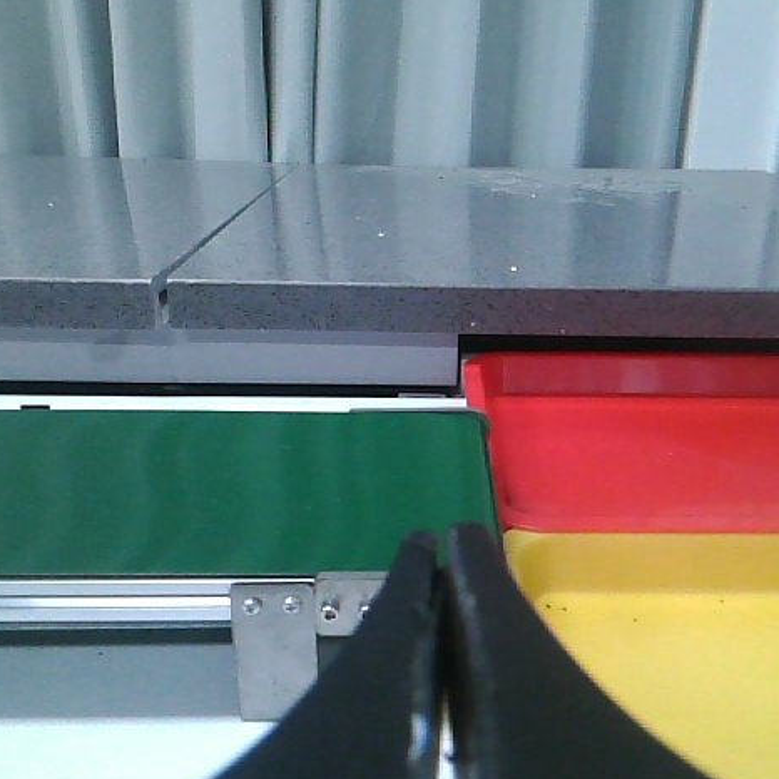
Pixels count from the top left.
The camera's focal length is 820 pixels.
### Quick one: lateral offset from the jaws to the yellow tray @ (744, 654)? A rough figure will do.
14 cm right

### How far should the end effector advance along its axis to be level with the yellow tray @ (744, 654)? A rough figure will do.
21 cm

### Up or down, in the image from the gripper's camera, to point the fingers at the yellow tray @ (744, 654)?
down

